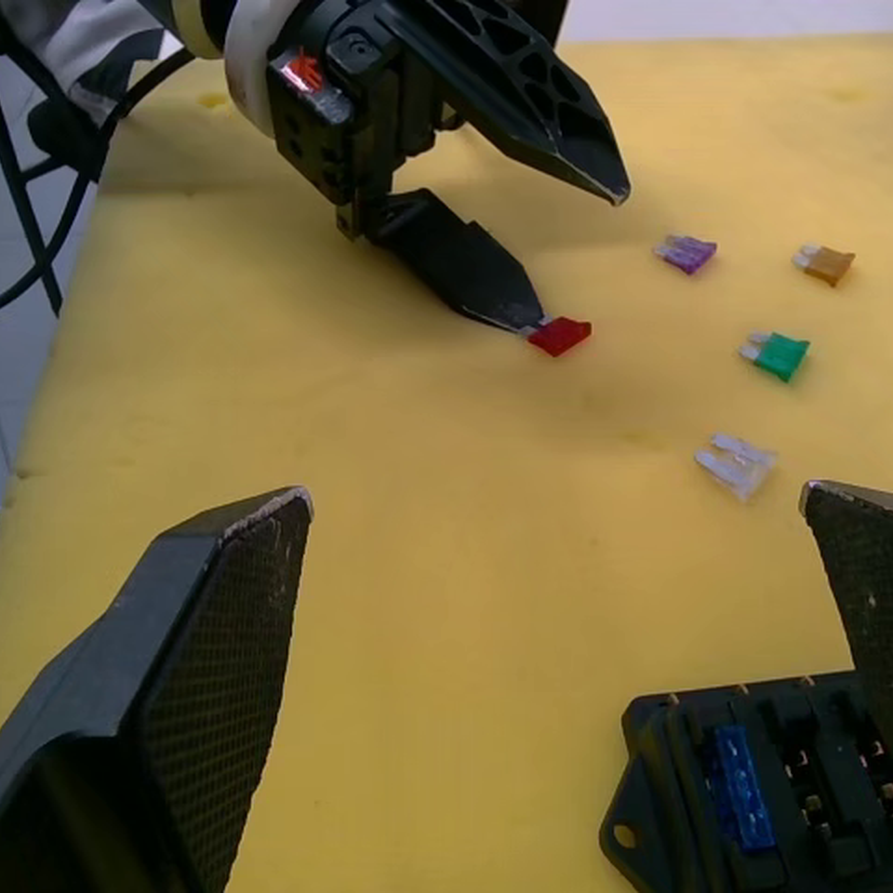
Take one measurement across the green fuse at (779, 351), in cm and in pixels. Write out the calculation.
True size ≈ 1.9 cm
Edges: (751, 335), (801, 364)
Size in pixels = √((801 - 751)² + (364 - 335)²) = 58 px
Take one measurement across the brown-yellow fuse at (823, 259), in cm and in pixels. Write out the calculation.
True size ≈ 1.9 cm
Edges: (800, 249), (847, 271)
Size in pixels = √((847 - 800)² + (271 - 249)²) = 52 px
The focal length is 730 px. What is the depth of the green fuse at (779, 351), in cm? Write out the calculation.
Distance from the camera = focal length · true size / size in pixels = 730 · 1.9 / 58 = 23.9 cm
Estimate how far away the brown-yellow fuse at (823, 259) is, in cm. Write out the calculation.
Distance from the camera = focal length · true size / size in pixels = 730 · 1.9 / 52 = 26.7 cm
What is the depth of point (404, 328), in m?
0.23
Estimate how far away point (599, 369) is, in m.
0.23
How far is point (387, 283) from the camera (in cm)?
24.3
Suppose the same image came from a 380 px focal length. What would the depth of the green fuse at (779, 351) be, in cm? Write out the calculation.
Distance from the camera = focal length · true size / size in pixels = 380 · 1.9 / 58 = 12.4 cm
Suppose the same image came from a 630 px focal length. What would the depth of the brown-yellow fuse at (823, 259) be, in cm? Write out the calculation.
Distance from the camera = focal length · true size / size in pixels = 630 · 1.9 / 52 = 23.0 cm
